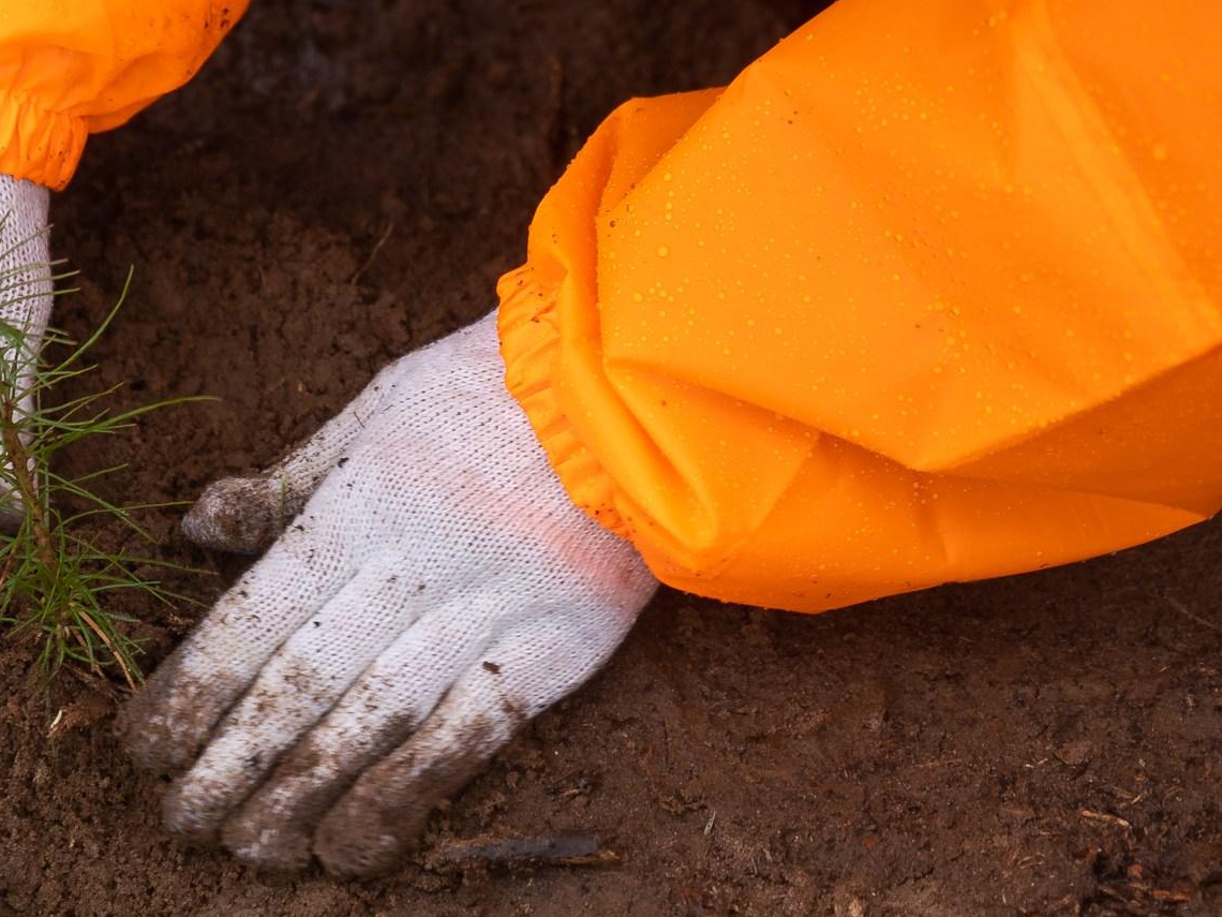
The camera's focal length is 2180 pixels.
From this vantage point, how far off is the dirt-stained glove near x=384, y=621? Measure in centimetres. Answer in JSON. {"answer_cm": 68.5}
